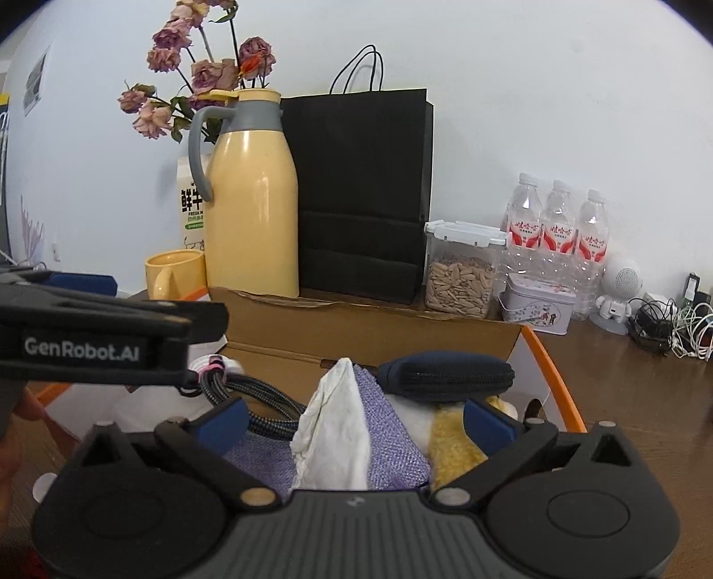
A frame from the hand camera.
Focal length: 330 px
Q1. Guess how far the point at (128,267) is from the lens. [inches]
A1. around 34.3 in

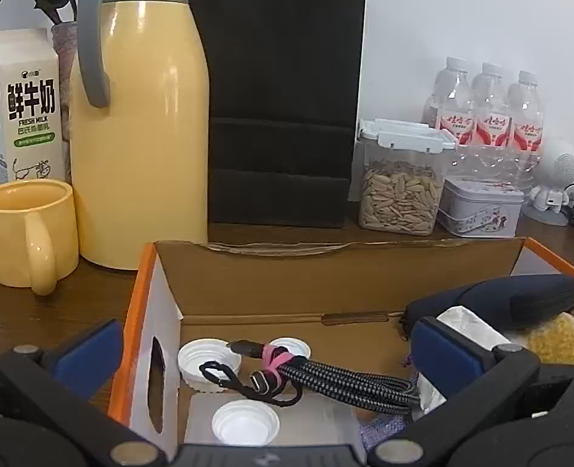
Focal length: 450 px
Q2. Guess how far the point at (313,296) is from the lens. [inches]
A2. around 14.0 in

